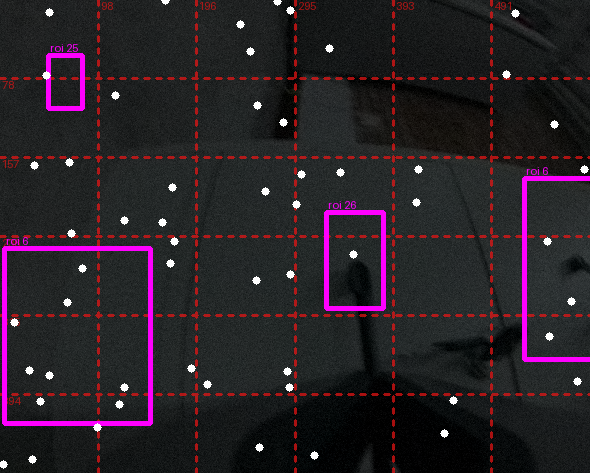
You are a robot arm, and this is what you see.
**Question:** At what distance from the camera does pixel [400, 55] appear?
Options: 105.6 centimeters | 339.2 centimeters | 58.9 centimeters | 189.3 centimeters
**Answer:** 105.6 centimeters

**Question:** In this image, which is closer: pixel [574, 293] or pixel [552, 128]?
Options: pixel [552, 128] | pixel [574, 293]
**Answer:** pixel [574, 293]

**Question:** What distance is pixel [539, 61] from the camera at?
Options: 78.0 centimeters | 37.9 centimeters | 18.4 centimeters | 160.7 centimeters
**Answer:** 78.0 centimeters

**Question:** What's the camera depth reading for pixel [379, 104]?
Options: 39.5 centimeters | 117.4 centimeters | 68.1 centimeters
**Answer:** 117.4 centimeters

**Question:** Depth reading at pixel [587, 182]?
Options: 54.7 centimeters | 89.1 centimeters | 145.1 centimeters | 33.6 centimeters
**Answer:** 89.1 centimeters

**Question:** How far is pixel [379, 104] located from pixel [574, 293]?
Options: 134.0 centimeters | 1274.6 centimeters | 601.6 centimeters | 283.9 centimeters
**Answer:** 134.0 centimeters

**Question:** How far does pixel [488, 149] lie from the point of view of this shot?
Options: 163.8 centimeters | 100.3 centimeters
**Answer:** 100.3 centimeters

